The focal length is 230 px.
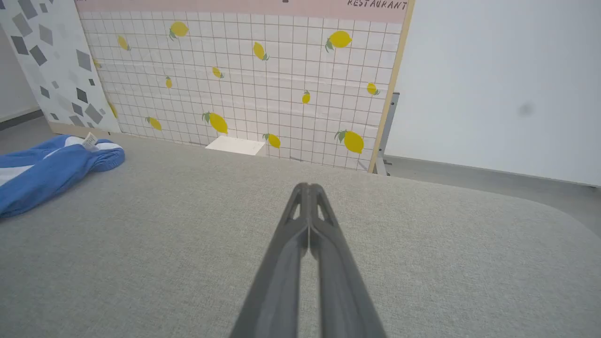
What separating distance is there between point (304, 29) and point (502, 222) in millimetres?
749

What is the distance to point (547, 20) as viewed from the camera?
0.734 meters

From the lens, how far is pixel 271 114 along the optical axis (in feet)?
3.100

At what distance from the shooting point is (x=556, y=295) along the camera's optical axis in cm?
24.4

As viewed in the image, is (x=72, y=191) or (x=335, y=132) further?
(x=335, y=132)

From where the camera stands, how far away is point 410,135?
3.424ft

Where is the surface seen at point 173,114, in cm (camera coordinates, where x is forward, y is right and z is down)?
(105.1, -58.2, -24.5)

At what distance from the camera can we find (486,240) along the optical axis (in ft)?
1.012

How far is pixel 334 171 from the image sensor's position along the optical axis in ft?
1.452

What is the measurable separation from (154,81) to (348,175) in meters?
0.988

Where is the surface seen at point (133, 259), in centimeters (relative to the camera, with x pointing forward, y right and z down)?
(25.3, -18.8, 10.2)

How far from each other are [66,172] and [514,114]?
1352mm

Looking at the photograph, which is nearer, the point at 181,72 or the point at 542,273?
the point at 542,273

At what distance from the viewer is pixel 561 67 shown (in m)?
0.789

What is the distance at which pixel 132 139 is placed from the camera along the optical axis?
0.525 meters

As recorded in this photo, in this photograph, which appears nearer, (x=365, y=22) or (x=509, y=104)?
(x=365, y=22)

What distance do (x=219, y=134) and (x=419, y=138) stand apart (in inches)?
35.44
